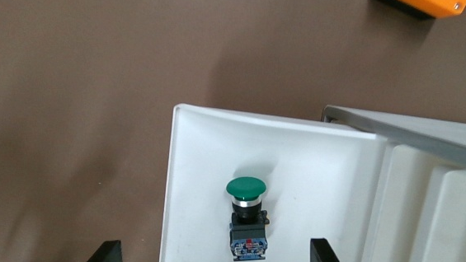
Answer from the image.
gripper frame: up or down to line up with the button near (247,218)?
down
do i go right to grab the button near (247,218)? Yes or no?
yes
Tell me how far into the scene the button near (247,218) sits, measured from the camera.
roughly 30.7 centimetres
